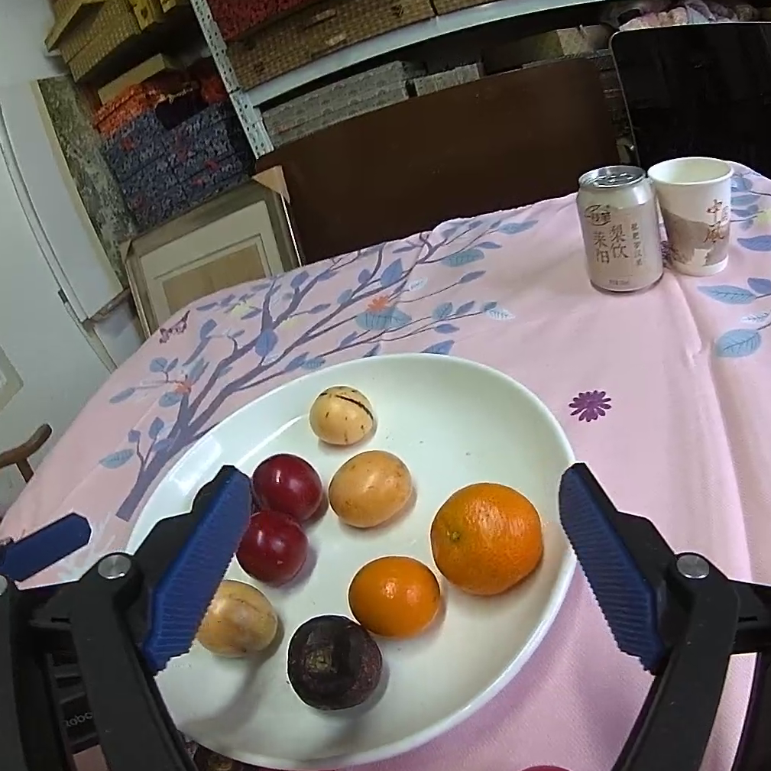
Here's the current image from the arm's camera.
(1) Width of the tan speckled fruit at (341, 416) please. [centimetres]
Solution: 4.0
(2) What's the camera depth reading for the paper cup, in centimetres?
Solution: 28.2
(3) How far off is the drink can from whoever took this picture, in centimetres?
Solution: 30.9
(4) Depth comparison between the white plate and the pale yellow fruit at (240, 623): which is farther?
Solution: white plate
